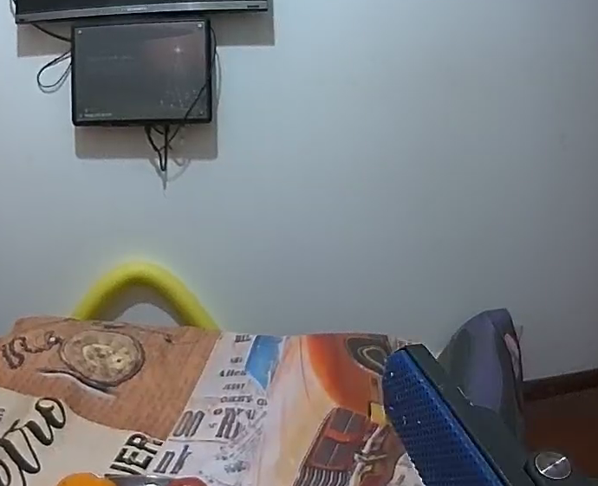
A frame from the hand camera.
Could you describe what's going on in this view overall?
A surface with a retro print, including a pocket watch, lettering and an orange car, fills the lower part of the view, with a yellow arched object behind it. On the pale wall beyond, a flat black device with dangling cables hangs below the edge of a screen. A dark part with a blue textured face reaches in from the lower right.
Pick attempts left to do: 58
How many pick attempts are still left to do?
There are 58 pick attempts left to do.
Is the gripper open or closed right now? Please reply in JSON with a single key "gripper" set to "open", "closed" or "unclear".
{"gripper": "unclear"}
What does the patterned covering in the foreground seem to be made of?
It looks like printed fabric.
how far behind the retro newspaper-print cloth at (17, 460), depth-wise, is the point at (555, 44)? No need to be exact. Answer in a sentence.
Seen from the camera, the point at (555, 44) lies further off than the retro newspaper-print cloth at (17, 460) by about 106 centimetres.
